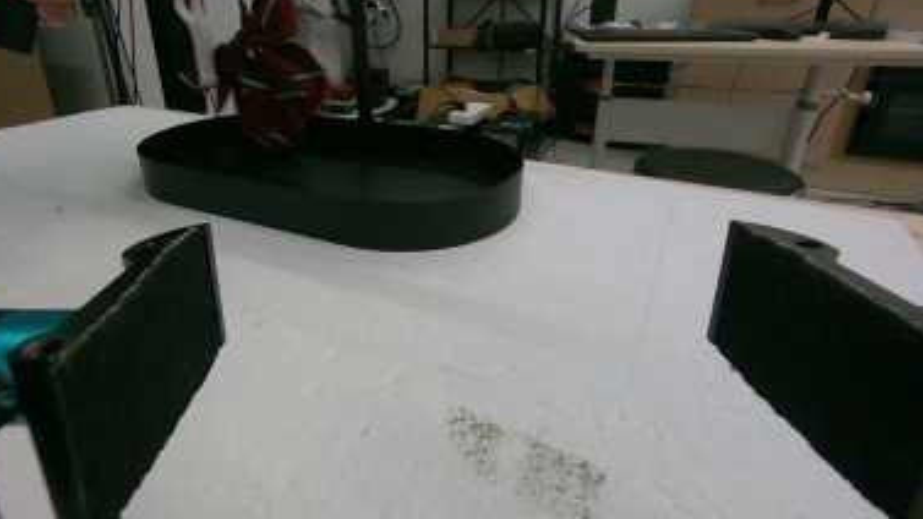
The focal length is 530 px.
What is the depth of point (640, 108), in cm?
174.1
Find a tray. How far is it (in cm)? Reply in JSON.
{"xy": [380, 209], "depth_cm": 28.7}
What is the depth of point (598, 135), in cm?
179.7
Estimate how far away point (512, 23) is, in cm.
292.8
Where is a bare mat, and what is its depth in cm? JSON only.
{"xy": [405, 346], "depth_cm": 21.8}
